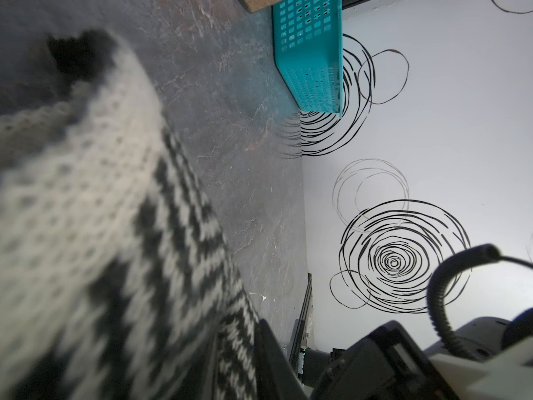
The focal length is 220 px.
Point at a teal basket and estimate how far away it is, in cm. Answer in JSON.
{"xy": [306, 21], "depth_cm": 33.6}
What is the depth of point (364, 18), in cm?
58.0
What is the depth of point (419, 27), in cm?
53.8
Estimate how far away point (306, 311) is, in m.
0.601
